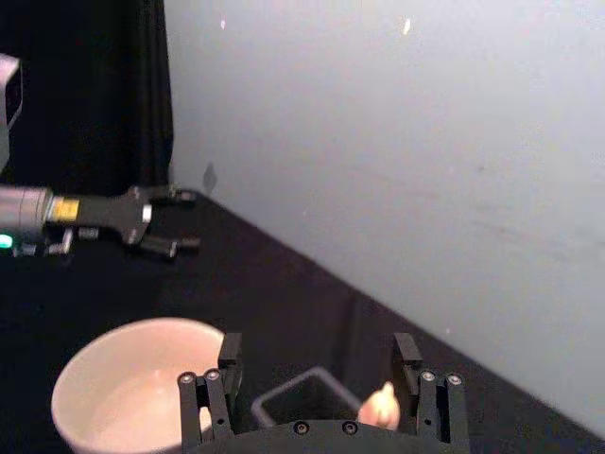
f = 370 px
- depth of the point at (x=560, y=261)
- ~36.0 cm.
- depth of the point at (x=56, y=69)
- ~82.0 cm.
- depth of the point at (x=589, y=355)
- ~35.4 cm.
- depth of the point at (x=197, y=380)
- ~13.4 cm.
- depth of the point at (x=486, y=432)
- ~34.6 cm.
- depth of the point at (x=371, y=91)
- ~49.4 cm.
